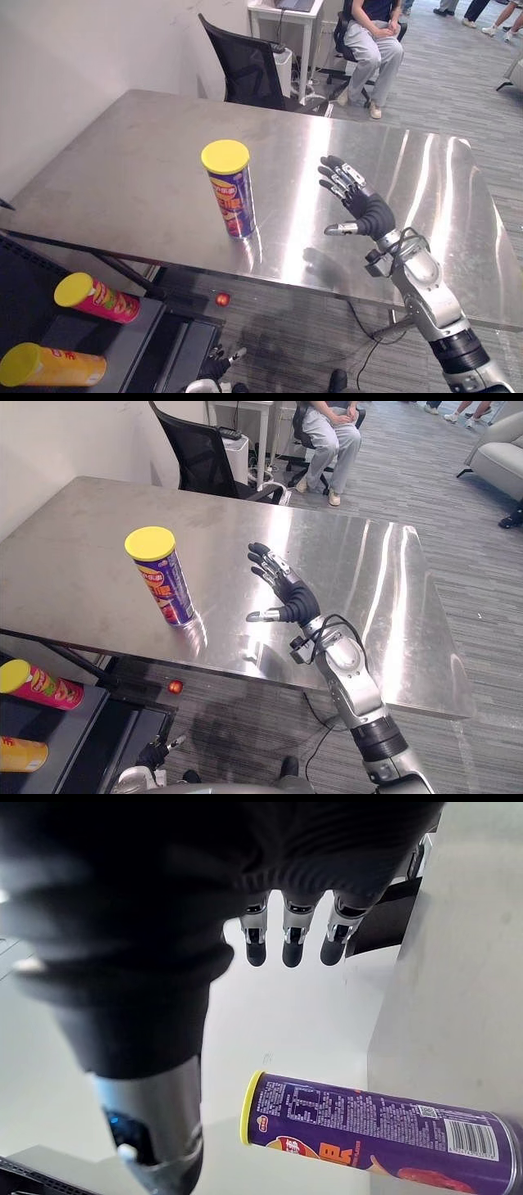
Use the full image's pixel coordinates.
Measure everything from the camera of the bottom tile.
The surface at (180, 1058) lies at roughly 6.8 centimeters from the camera.
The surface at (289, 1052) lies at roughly 70.8 centimeters from the camera.
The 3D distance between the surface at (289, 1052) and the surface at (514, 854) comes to 59.7 centimeters.
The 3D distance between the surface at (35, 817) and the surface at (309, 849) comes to 5.7 centimeters.
